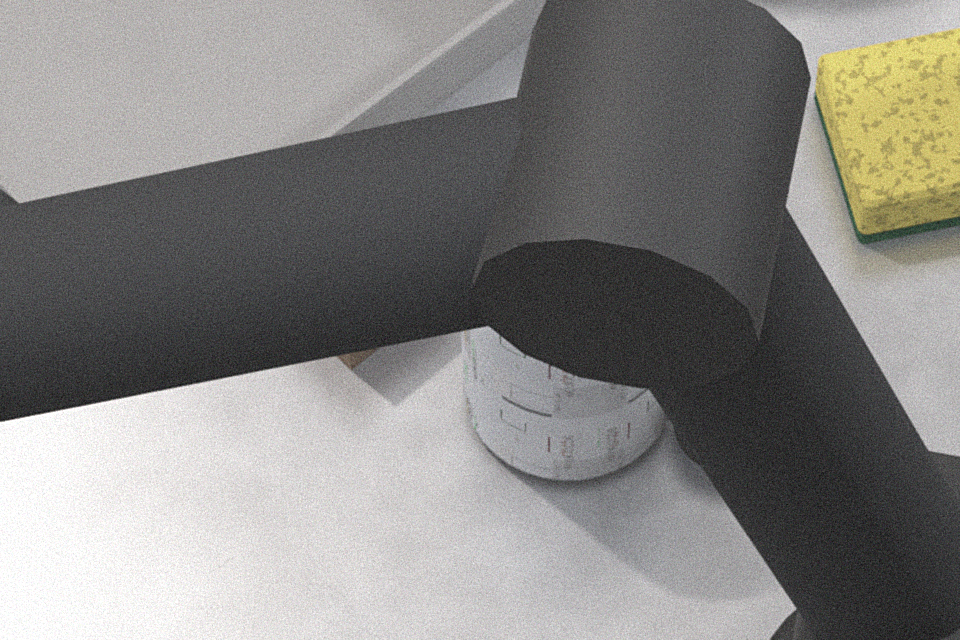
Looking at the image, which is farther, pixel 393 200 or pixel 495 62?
pixel 495 62

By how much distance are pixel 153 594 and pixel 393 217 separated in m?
0.360

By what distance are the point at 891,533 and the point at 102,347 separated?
9.75 inches

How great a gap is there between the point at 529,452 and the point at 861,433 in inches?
10.33

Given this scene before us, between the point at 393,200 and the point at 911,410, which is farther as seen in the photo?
the point at 911,410

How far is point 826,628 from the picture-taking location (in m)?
1.303

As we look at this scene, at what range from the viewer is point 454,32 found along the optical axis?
1.573 meters

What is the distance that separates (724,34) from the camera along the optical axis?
113.1cm

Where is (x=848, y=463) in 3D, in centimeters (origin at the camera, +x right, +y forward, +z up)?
(10.6, 122.5, -4.1)

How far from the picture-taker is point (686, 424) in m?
1.207

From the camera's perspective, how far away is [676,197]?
3.625ft

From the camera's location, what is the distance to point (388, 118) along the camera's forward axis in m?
1.539

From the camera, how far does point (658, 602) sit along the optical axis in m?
1.463

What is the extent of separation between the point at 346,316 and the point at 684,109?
11.1cm

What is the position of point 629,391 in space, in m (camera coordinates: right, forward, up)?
(0.050, 1.436, -0.024)

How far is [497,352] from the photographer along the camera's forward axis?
4.657 feet

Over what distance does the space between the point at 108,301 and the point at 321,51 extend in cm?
41.9

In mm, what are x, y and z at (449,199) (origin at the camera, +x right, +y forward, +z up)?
(-8, 1135, 32)

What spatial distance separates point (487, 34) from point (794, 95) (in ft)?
1.350

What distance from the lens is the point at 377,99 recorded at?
60.01 inches
